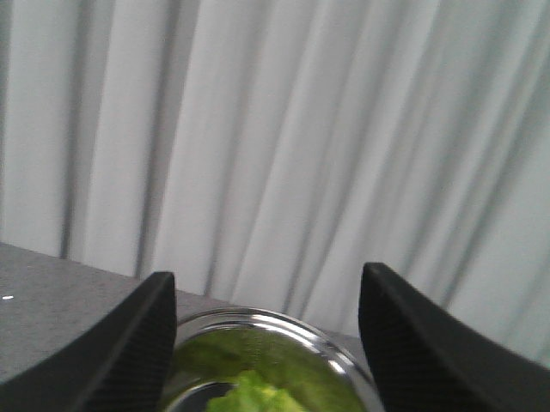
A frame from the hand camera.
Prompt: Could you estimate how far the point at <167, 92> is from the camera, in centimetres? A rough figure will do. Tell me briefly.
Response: 63 cm, roughly.

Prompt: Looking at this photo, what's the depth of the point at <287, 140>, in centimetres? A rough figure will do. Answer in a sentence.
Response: The depth is 61 cm.

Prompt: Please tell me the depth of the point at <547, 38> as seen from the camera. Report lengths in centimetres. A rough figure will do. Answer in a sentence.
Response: Its depth is about 54 cm.

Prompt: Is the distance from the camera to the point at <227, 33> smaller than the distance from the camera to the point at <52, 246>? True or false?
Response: true

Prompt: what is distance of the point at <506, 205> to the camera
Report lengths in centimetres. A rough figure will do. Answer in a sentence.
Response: It's roughly 63 cm from the lens.

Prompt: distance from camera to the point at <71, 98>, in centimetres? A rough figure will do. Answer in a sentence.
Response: I'd estimate 64 cm.

